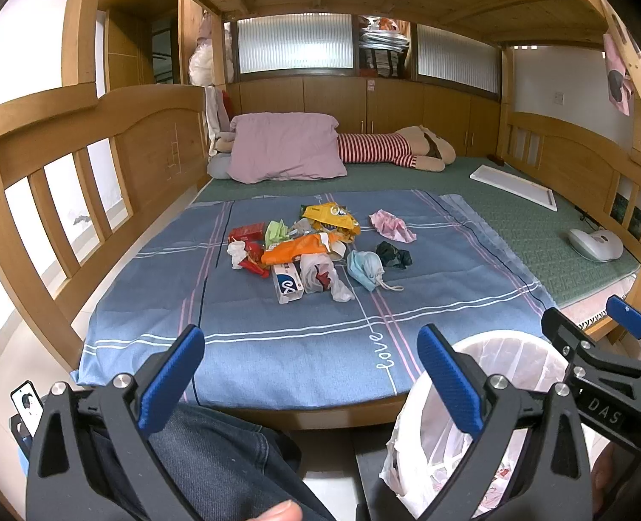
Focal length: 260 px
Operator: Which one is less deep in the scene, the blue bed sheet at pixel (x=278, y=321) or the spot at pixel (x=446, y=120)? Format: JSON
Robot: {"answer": "blue bed sheet at pixel (x=278, y=321)"}
